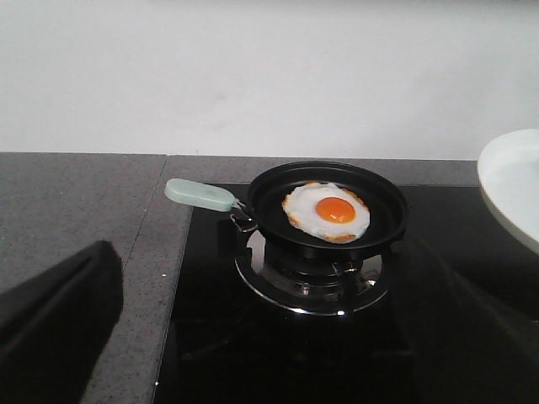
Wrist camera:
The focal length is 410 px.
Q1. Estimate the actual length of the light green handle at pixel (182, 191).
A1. Looks like 2.6 inches.

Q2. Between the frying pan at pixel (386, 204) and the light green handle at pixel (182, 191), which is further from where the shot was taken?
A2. The frying pan is the more distant one.

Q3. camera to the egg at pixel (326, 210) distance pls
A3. The depth is 16.7 inches.

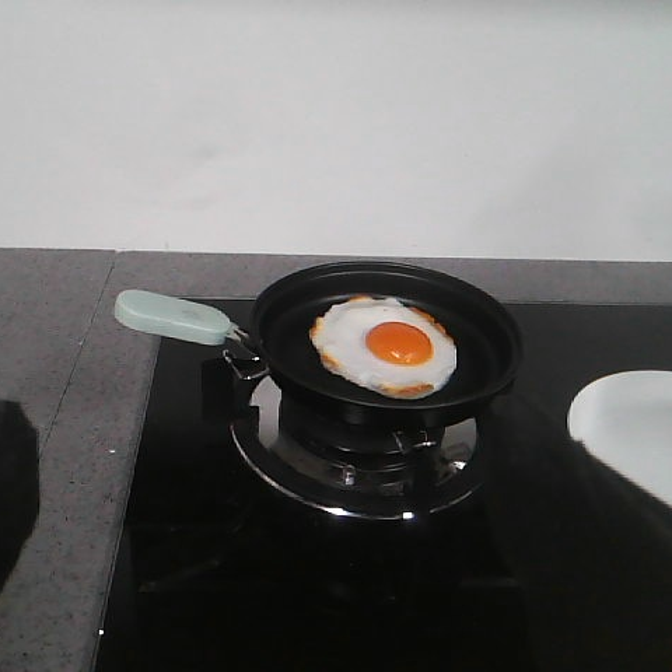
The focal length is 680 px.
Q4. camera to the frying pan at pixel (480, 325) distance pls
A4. The depth is 17.7 inches.

